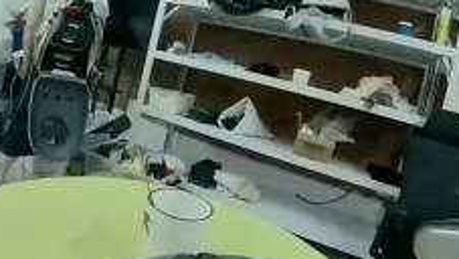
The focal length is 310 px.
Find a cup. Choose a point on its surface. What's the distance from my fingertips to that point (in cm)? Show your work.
Where the fingertips would meet: pixel (214, 247), depth ≈ 11.0 cm
Cup: pixel (176, 221), depth ≈ 33.6 cm
Ahead = object depth - fingertip depth = 33.6 - 11.0 = 22.6 cm
Right of the fingertips ≈ -2.7 cm
Down from the fingertips ≈ 7.8 cm
Distance = sqrt(ahead^2 + right^2 + down^2) = sqrt(22.6^2 + (-2.7)^2 + 7.8^2) = 24.1 cm
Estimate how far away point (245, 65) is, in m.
2.826
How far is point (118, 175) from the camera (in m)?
1.969
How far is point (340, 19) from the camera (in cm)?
192.8
